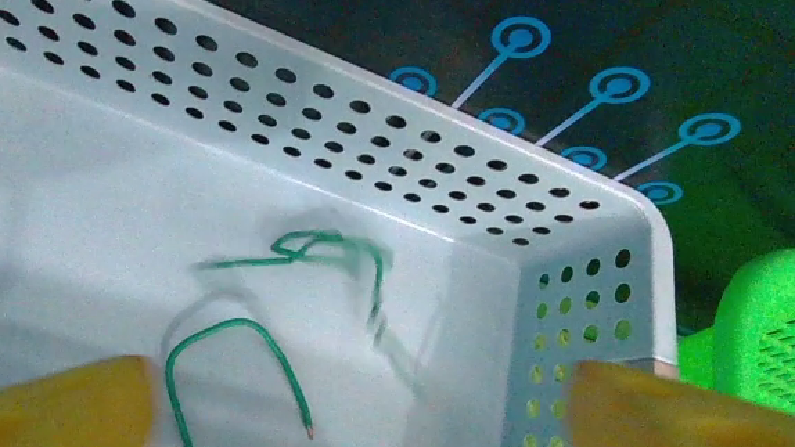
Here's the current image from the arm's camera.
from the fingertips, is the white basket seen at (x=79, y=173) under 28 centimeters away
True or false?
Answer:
true
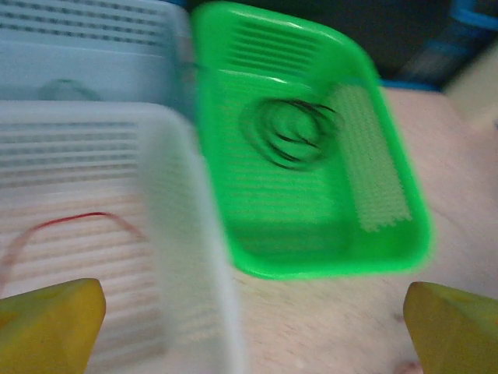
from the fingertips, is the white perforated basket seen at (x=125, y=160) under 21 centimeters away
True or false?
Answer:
false
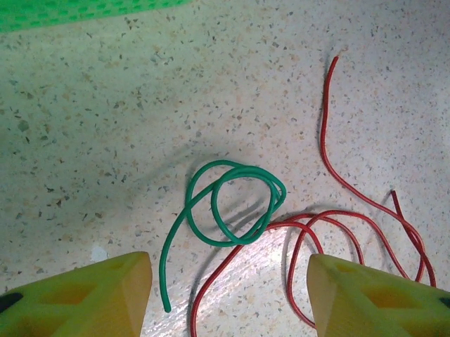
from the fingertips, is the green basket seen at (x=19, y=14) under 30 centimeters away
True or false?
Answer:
true
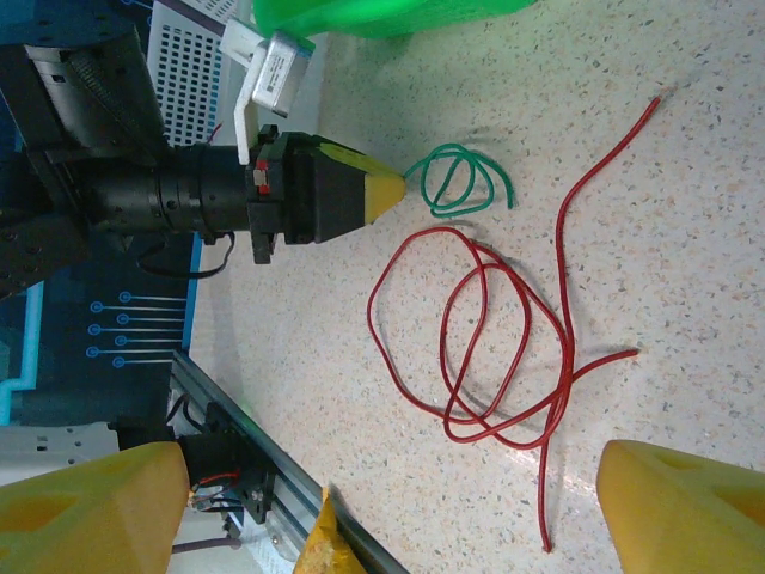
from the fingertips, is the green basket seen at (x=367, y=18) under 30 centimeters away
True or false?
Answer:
true
